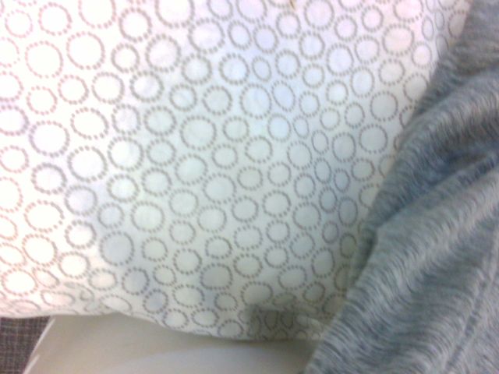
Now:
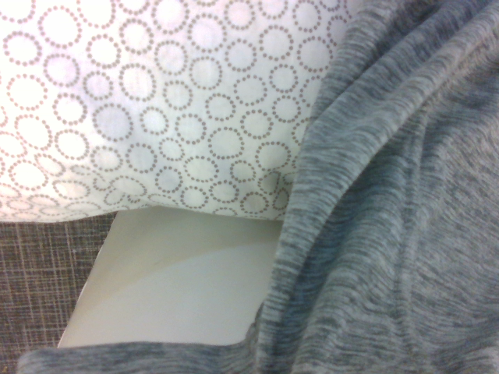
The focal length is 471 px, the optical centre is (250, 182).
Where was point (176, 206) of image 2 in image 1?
[156, 324]
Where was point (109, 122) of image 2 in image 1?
[114, 246]
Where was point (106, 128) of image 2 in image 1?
[110, 251]
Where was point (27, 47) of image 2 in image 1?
[55, 173]
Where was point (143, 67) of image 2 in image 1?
[158, 203]
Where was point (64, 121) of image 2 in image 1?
[72, 241]
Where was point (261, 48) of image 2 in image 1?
[264, 203]
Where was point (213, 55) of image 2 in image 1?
[222, 203]
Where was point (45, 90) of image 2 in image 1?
[62, 212]
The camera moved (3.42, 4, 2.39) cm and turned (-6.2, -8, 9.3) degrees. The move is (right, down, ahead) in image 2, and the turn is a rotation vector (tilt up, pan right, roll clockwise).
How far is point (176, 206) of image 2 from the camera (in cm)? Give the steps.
Match in image 1: (156, 324)
Lens distortion: small
With the camera's turn undone = (156, 324) rotated by (6.2, 8, -9.3) degrees = (243, 276)
Shift in y = 276 - 206 = 70 px
Pixels from centre = 276 - 182 = 94 px
Depth = (focal length * move down - pixels from centre * move ahead) / shift = (471 * 4 - 94 * 2.39) / 70 = (1884 - 224.66) / 70 = 1659.34 / 70 = 23.7 cm
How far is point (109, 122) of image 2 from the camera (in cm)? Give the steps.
Match in image 1: (114, 246)
Lens distortion: small
With the camera's turn undone = (114, 246) rotated by (6.2, 8, -9.3) degrees = (191, 209)
Shift in y = 209 - 122 = 87 px
Pixels from centre = 209 - 182 = 27 px
Depth = (focal length * move down - pixels from centre * move ahead) / shift = (471 * 4 - 27 * 2.39) / 87 = (1884 - 64.53) / 87 = 1819.47 / 87 = 20.9 cm
